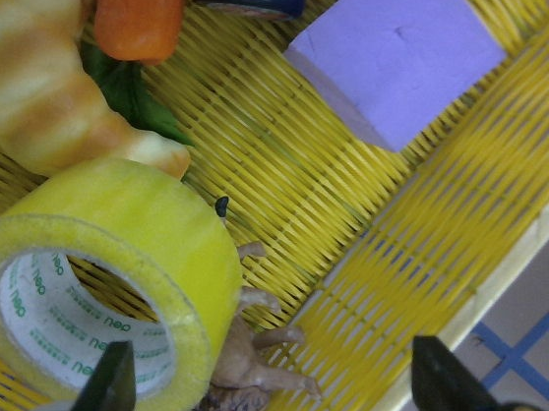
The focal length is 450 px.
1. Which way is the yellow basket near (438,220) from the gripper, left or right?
right
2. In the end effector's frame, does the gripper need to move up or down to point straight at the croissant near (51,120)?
up
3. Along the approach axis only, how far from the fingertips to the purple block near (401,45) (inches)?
1.1 inches
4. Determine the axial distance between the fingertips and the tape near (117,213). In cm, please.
0.9 centimetres
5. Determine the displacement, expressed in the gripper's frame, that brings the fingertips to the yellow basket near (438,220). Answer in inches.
right by 3.5 inches; up by 1.3 inches; forward by 2.8 inches
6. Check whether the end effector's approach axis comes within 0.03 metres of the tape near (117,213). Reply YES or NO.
NO
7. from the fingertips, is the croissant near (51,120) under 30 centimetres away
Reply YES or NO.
YES
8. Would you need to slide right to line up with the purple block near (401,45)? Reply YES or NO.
YES
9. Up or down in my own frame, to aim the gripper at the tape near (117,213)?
up
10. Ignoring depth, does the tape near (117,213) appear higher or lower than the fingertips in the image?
higher
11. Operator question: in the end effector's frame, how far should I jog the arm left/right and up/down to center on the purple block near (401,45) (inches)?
right by 2.1 inches; up by 4.4 inches
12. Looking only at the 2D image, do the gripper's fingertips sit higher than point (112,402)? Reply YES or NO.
YES
